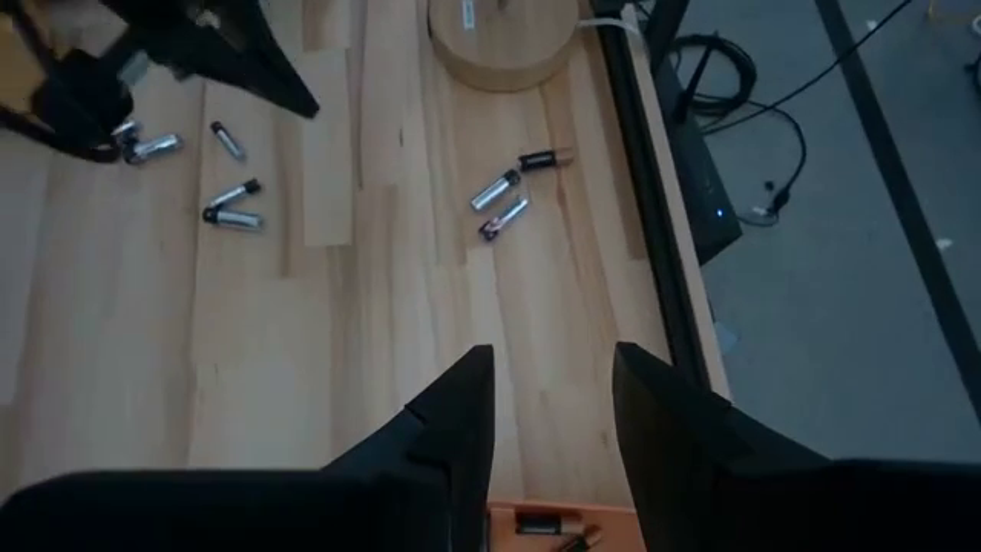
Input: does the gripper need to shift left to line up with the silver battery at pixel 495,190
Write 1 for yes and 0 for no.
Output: 1
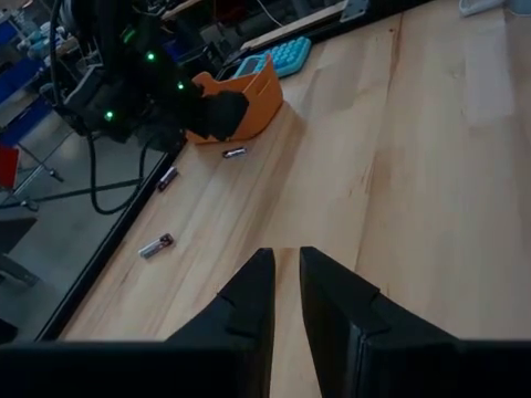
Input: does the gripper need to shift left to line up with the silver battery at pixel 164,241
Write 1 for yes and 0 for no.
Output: 1
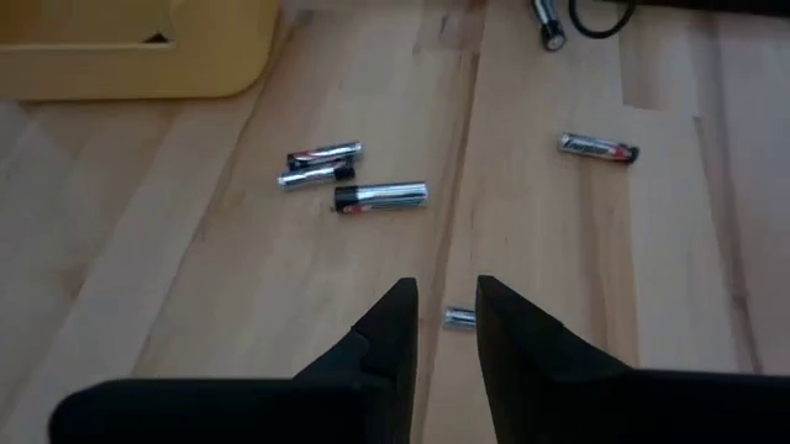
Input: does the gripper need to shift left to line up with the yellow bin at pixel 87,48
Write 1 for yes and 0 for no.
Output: 1
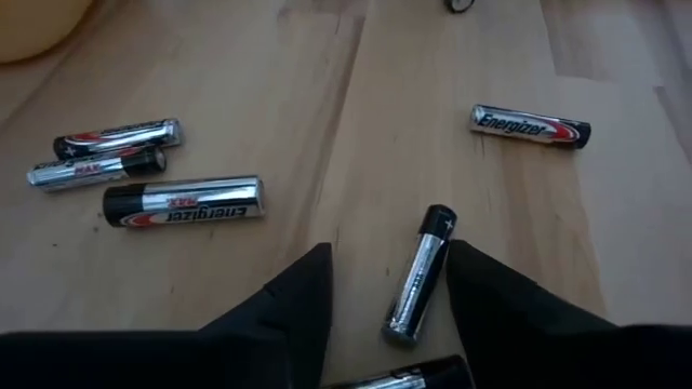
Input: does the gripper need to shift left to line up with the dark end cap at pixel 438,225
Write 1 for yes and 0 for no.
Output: 0
